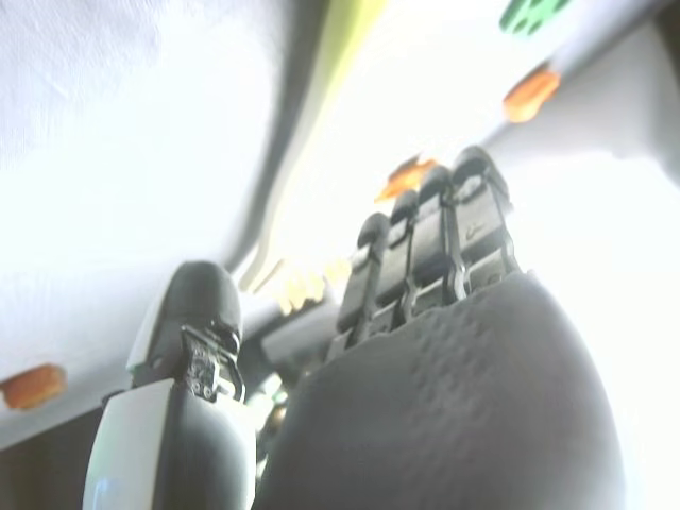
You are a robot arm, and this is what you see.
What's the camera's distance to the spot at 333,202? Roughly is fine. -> 33 centimeters.
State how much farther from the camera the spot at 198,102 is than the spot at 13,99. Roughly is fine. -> 4 centimeters.
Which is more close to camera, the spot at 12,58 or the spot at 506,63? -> The spot at 12,58.
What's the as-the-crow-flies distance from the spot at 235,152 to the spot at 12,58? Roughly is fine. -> 10 centimeters.
